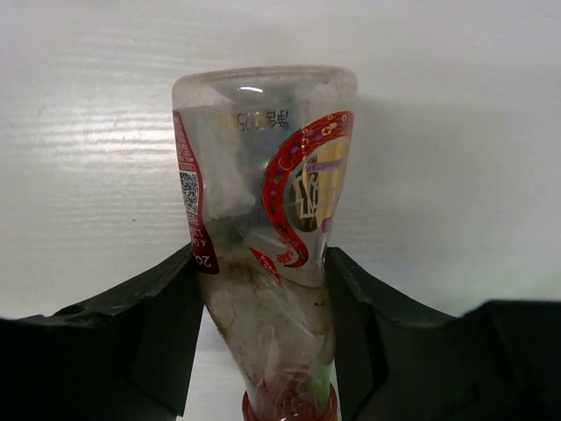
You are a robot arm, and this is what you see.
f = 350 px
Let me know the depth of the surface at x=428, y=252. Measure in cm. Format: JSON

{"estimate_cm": 17.1}

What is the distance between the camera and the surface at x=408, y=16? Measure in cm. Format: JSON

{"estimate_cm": 15.2}

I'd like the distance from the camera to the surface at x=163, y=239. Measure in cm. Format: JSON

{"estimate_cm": 16.3}

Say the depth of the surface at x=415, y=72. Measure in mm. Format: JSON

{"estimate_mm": 156}

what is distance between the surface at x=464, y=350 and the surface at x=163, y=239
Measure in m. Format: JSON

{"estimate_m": 0.145}

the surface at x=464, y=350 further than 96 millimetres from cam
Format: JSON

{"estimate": false}

